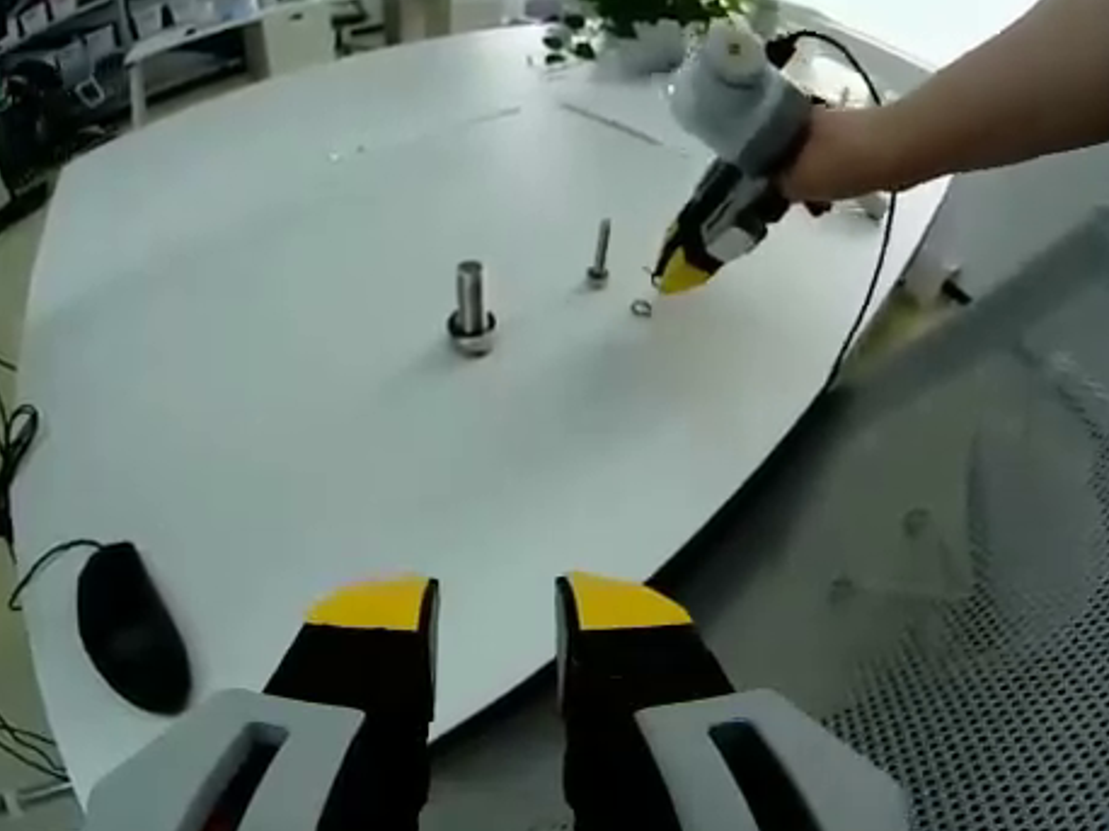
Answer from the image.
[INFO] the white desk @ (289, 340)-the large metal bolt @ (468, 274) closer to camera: The large metal bolt
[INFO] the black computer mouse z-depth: 21 cm
